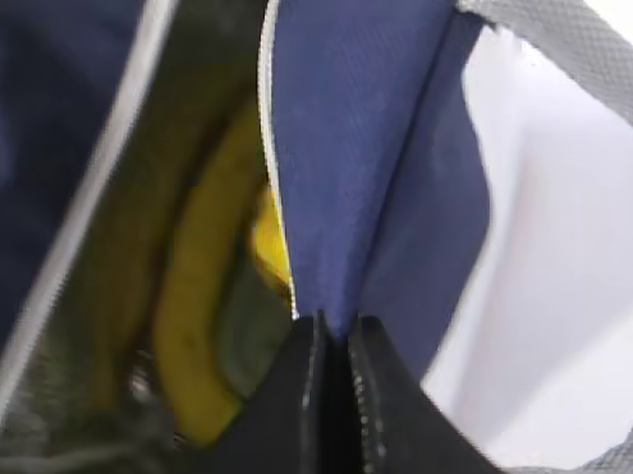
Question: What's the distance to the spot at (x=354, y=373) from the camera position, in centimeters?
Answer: It's about 9.5 cm away.

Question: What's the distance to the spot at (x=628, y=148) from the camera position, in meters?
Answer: Roughly 0.320 m from the viewpoint.

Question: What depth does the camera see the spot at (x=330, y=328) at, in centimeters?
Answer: Depth: 10.9 cm.

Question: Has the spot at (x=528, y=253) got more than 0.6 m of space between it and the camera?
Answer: no

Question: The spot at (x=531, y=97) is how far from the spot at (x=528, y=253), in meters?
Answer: Straight line: 0.094 m.

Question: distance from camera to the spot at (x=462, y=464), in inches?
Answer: Maybe 2.8 in.

